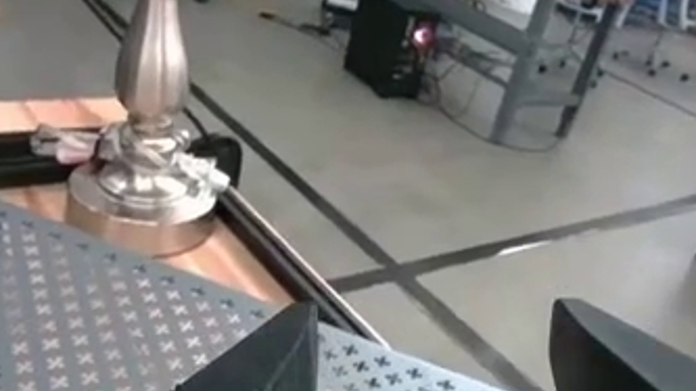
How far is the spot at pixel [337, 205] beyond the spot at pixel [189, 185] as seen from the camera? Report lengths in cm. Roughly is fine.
Approximately 191cm.
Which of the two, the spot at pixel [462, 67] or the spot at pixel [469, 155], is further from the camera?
The farther one is the spot at pixel [462, 67].
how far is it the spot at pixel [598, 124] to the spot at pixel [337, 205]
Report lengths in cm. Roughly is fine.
Looks like 214cm.
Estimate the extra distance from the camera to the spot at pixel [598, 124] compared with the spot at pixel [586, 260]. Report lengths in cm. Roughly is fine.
My estimate is 142cm.
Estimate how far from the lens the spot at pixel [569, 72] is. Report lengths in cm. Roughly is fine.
Roughly 368cm from the viewpoint.
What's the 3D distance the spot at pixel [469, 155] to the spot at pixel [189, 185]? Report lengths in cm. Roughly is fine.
That's roughly 265cm.
